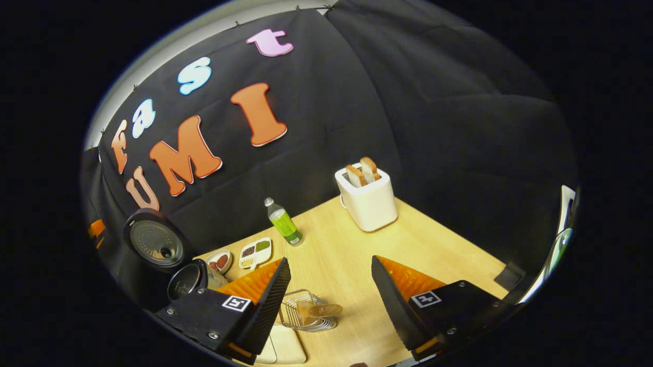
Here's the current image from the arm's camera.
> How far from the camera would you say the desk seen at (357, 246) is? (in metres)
Approximately 0.435m.
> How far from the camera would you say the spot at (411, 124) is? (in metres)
Approximately 0.627m.
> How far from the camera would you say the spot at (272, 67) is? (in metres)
Approximately 0.549m.
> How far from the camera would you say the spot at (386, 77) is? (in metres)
Approximately 0.574m.
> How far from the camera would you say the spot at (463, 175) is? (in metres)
Approximately 0.511m.
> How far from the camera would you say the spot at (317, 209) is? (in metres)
Approximately 0.748m.
